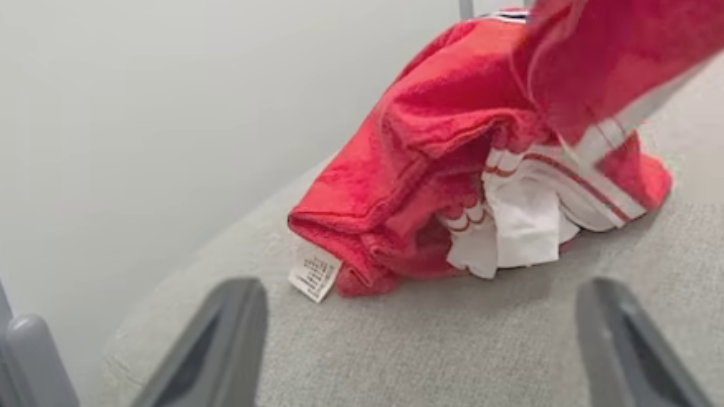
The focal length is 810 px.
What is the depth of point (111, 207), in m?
0.78
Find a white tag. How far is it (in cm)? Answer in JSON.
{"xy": [318, 267], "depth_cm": 42.6}
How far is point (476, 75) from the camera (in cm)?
36.5
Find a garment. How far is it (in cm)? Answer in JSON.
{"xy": [450, 192], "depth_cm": 37.2}
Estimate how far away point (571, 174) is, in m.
0.40
